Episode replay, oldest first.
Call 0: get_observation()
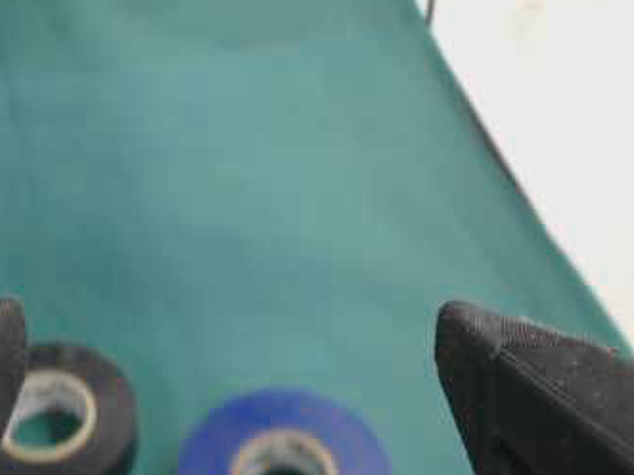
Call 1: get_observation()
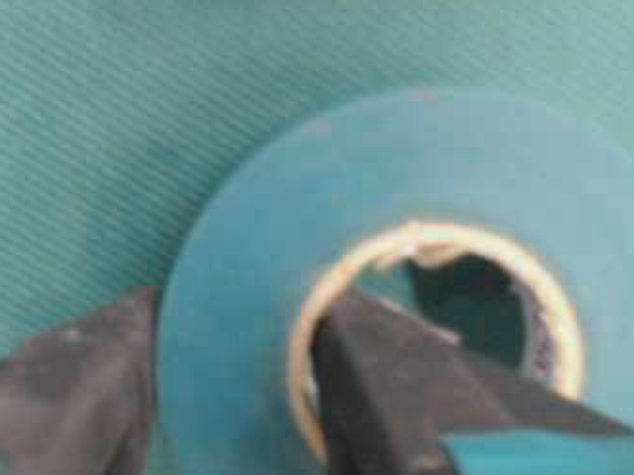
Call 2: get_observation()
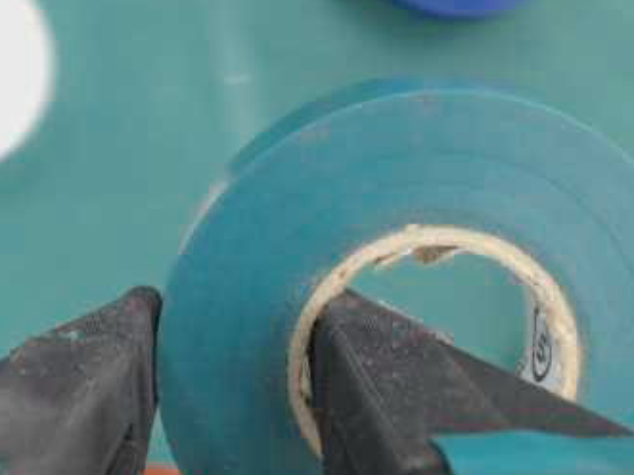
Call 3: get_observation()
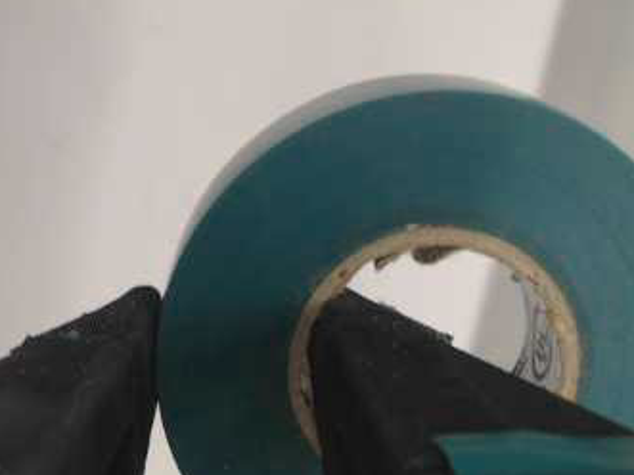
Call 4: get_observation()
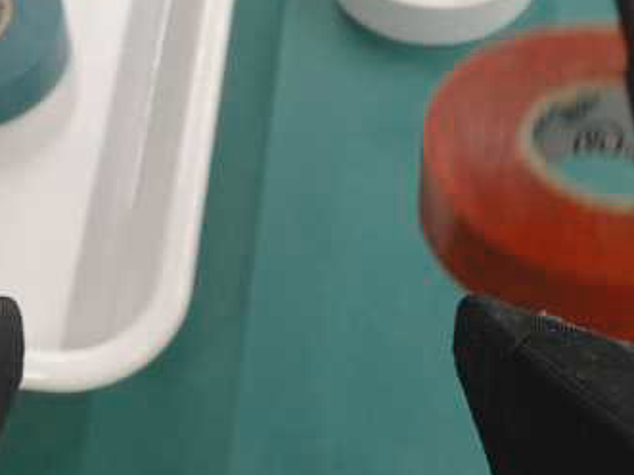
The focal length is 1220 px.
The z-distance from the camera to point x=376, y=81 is 0.421 meters.
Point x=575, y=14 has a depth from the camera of 0.438 meters.
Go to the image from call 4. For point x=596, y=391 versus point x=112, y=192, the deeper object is point x=112, y=192.
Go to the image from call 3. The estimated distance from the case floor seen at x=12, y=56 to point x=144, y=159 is 0.041 meters.
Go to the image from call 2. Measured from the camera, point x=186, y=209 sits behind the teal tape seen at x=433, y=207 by 0.267 meters.
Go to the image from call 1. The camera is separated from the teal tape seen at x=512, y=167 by 0.149 meters.
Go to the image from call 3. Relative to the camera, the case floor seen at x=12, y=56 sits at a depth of 0.296 meters.
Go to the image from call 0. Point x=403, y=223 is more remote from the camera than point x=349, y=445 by 0.102 meters.
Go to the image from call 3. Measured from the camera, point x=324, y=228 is 0.144 meters away.
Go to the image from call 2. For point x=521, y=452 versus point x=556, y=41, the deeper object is point x=556, y=41.
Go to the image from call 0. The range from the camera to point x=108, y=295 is 0.500 meters.
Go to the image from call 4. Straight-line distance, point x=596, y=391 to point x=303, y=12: 0.331 meters.
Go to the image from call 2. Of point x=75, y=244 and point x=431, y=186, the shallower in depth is point x=431, y=186.
